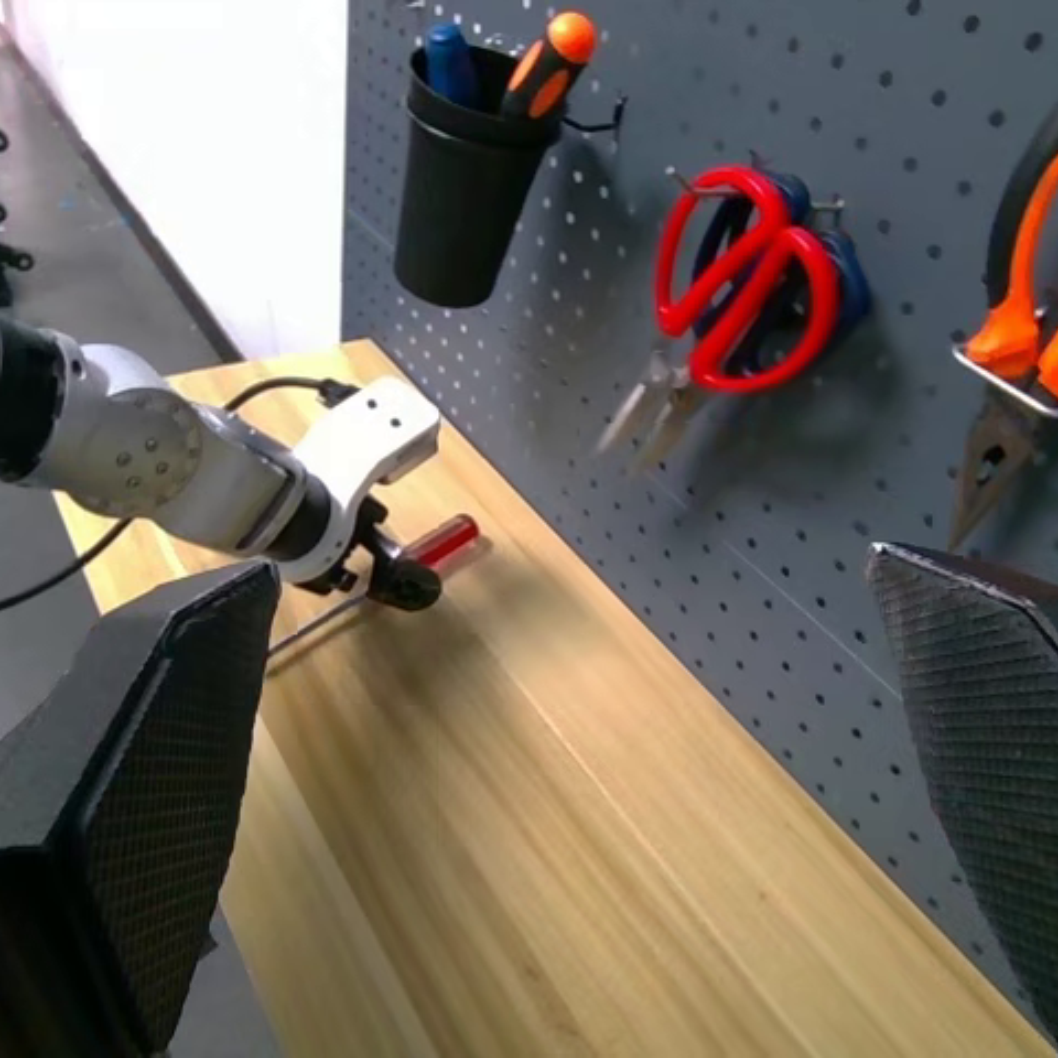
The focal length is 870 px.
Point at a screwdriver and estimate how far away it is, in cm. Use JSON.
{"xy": [560, 54], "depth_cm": 37.7}
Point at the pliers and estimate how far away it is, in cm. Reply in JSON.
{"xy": [1041, 384], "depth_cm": 29.7}
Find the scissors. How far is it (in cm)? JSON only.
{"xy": [741, 292], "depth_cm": 36.5}
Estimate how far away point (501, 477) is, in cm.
66.7
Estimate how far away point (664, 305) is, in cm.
38.8
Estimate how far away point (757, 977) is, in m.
0.399
